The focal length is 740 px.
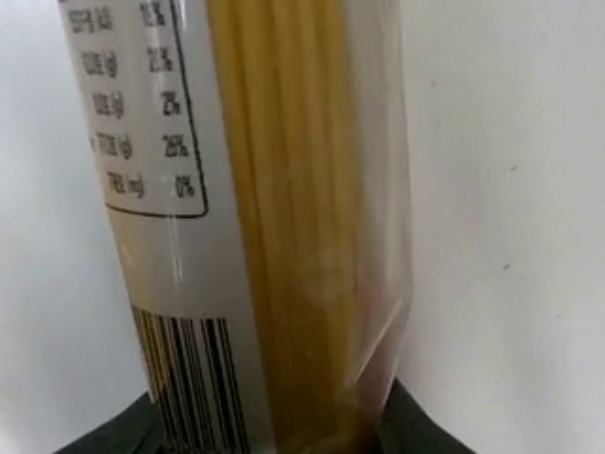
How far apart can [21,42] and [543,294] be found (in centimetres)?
12.5

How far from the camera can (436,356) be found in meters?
0.173

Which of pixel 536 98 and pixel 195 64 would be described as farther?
pixel 536 98

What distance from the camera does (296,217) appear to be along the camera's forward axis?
0.277 ft

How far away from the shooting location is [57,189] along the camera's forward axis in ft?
0.477

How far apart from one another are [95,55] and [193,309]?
0.030 m

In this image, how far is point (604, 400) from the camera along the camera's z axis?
0.186 metres

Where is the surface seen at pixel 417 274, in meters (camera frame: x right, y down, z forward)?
(0.026, 0.011, 0.166)

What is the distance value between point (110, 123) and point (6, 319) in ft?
0.274

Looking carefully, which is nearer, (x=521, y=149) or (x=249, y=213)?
(x=249, y=213)

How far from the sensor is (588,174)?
16.8 cm

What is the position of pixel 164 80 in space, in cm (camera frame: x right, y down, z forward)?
(-1.4, -1.5, 7.7)

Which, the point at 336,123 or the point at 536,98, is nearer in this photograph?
the point at 336,123

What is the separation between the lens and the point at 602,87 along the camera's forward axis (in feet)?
0.534

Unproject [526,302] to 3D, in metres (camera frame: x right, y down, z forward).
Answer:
(0.053, 0.018, 0.174)

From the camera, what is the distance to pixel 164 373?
0.305 feet

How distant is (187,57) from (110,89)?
0.033ft

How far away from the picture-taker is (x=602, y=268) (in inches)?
6.90

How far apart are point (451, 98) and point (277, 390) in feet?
0.290

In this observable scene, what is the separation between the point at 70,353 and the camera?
0.507ft
